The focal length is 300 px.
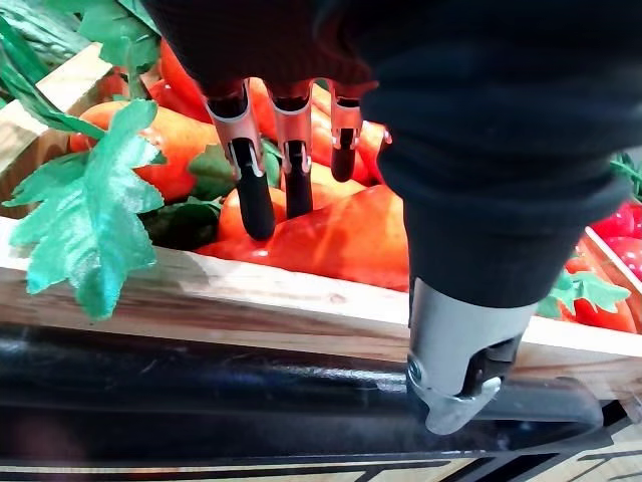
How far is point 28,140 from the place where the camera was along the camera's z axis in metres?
0.116

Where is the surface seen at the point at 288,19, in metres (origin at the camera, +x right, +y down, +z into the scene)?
(-0.008, -0.046, 0.061)

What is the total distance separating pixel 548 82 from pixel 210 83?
8.3 cm

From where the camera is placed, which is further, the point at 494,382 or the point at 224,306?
the point at 224,306

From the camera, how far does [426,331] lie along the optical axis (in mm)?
81

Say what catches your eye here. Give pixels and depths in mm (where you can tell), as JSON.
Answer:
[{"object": "carrot crate", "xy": [251, 296], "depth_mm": 114}, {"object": "orange carrots", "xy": [341, 236]}]

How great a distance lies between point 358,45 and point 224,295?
0.290 feet

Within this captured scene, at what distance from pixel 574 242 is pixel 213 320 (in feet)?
0.368

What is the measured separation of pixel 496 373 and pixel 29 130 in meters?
0.186

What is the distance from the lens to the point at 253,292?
11.5cm

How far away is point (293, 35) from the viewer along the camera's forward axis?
2.56 inches

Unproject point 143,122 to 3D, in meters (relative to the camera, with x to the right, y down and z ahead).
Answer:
(-0.063, -0.044, 0.104)

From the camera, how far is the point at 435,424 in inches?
3.88

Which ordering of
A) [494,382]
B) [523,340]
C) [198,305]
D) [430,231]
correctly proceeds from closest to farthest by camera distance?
[430,231] → [494,382] → [198,305] → [523,340]

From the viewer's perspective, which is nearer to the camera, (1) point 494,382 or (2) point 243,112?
(1) point 494,382

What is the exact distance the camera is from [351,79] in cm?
8.2

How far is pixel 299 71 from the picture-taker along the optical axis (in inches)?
3.07

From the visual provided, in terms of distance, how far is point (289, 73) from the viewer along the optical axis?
0.258 ft
